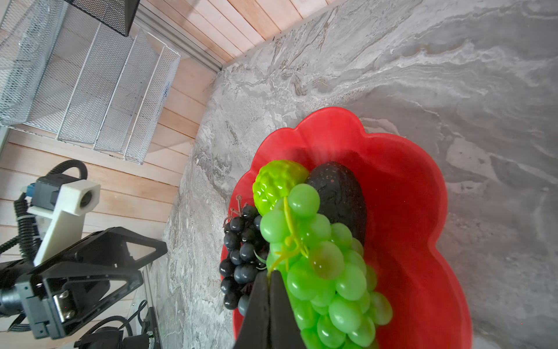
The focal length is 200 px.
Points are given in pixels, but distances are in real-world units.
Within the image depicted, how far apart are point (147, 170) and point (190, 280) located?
427mm

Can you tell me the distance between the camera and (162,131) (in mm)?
691

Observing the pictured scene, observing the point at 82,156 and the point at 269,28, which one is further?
the point at 82,156

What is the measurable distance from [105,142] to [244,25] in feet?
1.63

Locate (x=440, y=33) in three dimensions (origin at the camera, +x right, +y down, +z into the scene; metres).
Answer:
(0.168, -0.124, 0.187)

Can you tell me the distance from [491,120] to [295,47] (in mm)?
311

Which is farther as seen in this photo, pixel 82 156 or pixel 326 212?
pixel 82 156

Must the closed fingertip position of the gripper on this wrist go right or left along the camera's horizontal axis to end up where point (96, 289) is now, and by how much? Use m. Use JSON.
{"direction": "left", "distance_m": 0.192}

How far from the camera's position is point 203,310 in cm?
36.1

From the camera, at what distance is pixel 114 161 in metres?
0.63

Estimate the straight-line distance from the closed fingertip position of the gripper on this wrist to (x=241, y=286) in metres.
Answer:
0.14

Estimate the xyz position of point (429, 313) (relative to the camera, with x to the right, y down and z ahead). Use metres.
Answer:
(0.098, 0.080, 0.116)

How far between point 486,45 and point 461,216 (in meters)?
0.13

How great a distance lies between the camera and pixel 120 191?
65.6cm

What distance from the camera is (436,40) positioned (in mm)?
187

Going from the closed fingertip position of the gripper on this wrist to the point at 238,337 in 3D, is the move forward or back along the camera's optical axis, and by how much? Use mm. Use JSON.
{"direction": "back", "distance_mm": 35}

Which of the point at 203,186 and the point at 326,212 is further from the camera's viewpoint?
the point at 203,186

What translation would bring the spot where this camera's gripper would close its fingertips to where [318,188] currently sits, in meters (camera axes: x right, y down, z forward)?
(0.049, -0.036, 0.081)

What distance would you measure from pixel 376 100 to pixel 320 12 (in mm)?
245

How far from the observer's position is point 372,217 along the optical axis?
18.4 centimetres

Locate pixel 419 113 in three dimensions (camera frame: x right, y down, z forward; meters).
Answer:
(0.144, -0.051, 0.182)

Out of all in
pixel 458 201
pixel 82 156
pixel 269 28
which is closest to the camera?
pixel 458 201

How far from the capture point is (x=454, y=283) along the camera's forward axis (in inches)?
4.02

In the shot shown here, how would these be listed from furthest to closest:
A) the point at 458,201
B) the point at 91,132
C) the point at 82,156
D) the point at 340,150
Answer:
the point at 82,156 → the point at 91,132 → the point at 340,150 → the point at 458,201

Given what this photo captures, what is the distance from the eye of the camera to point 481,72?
15.7 centimetres

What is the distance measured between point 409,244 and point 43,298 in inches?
12.87

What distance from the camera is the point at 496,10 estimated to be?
160 mm
